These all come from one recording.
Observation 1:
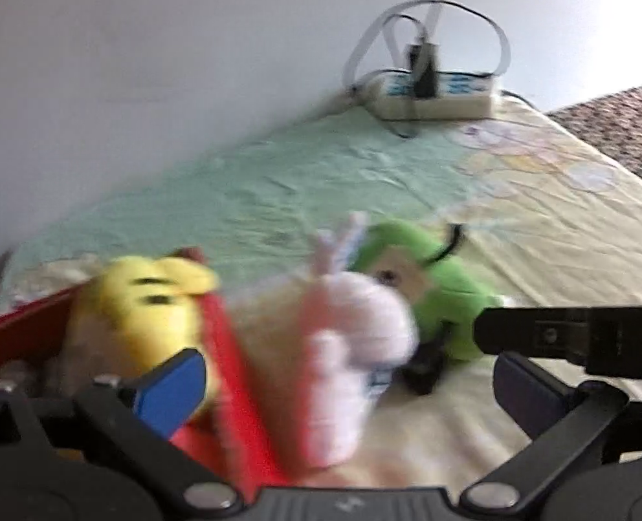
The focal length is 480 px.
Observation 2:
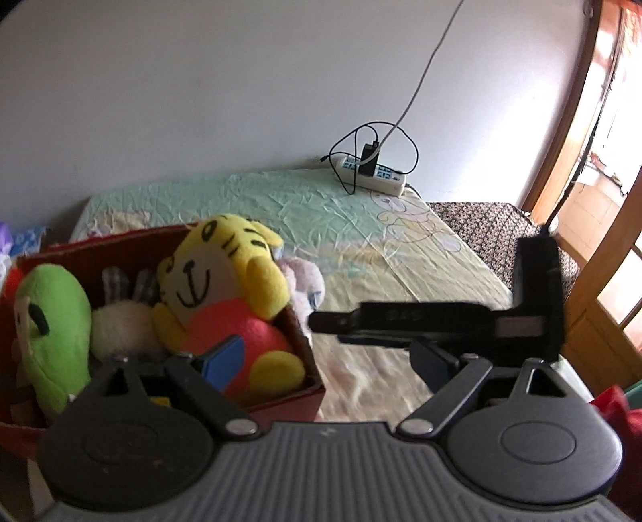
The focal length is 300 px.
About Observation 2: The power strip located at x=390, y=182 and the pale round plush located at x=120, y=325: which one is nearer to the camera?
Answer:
It's the pale round plush.
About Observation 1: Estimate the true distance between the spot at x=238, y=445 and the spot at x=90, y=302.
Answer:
About 11.4 centimeters apart.
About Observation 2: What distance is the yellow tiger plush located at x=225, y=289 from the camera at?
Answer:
It's about 21.1 centimeters away.
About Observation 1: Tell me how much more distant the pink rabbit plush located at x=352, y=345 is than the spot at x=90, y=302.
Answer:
By about 4.2 centimeters.
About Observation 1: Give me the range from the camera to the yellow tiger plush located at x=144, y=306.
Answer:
I'd say 22.0 centimeters.
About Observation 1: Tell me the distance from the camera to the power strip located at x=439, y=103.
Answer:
Depth: 59.5 centimeters.
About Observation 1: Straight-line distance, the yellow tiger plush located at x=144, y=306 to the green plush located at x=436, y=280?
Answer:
19.1 centimeters
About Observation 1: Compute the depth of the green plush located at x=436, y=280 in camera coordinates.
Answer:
It's roughly 32.1 centimeters from the lens.
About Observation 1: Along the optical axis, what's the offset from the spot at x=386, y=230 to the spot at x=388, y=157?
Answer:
By about 22.1 centimeters.
